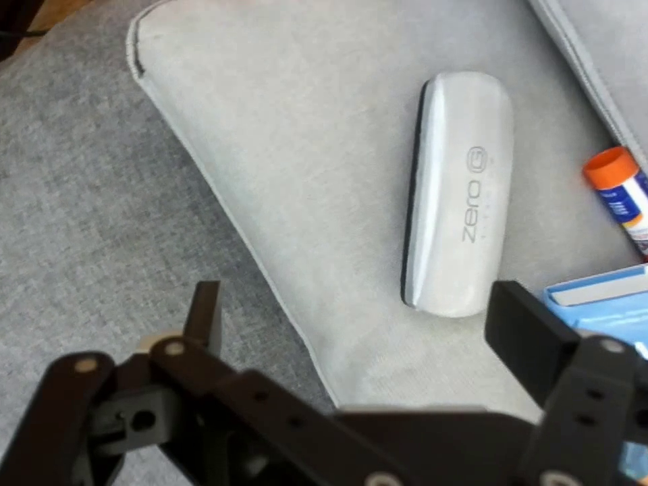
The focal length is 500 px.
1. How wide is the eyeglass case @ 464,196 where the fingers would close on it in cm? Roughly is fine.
6 cm.
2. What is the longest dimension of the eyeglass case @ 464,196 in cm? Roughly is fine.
16 cm.
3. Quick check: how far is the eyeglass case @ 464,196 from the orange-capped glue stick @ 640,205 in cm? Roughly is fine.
14 cm.
